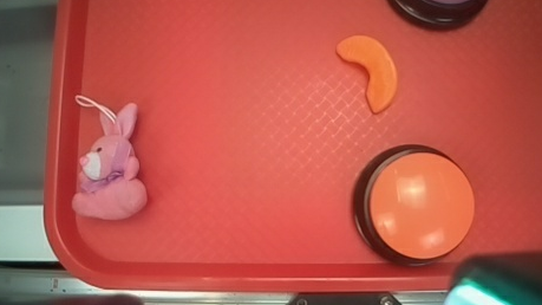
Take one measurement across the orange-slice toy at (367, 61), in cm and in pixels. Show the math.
Actual size: about 5.7 cm
Edge pixels: (352, 35), (391, 101)
Size in the image = sqrt((391 - 352)^2 + (101 - 35)^2) = 77 px
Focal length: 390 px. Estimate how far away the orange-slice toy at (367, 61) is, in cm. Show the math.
Distance = focal length * actual size / size in the image = 390 * 5.7 / 77 = 28.9 cm
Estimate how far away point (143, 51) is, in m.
0.295
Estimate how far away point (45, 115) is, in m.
0.292
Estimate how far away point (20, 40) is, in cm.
29.6
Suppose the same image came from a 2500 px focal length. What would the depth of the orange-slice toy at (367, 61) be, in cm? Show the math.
Distance = focal length * actual size / size in the image = 2500 * 5.7 / 77 = 185.1 cm
